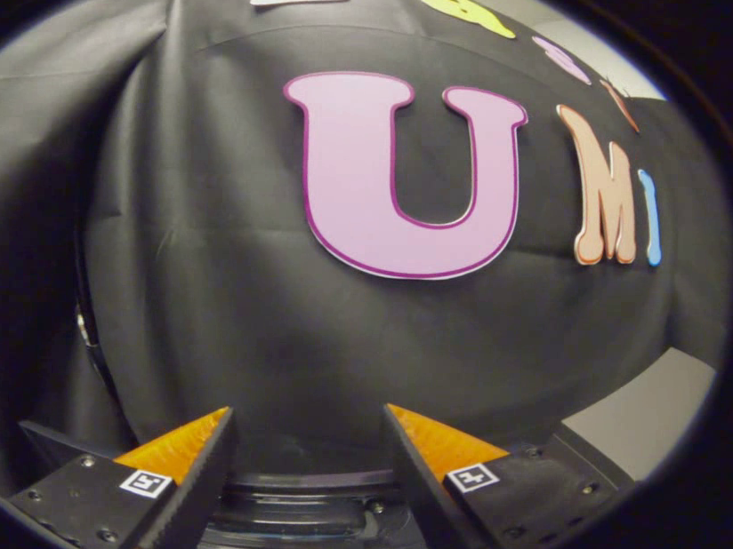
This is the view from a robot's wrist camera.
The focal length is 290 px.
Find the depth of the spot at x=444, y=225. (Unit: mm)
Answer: Around 324 millimetres.
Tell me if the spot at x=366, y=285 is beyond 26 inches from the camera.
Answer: No.
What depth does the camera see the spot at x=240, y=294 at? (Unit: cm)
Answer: Around 31.0 centimetres.
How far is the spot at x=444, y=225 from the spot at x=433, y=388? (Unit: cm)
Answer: Around 24.4 centimetres.
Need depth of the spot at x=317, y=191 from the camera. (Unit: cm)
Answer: Around 30.5 centimetres.
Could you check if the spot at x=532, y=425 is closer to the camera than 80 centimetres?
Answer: Yes.
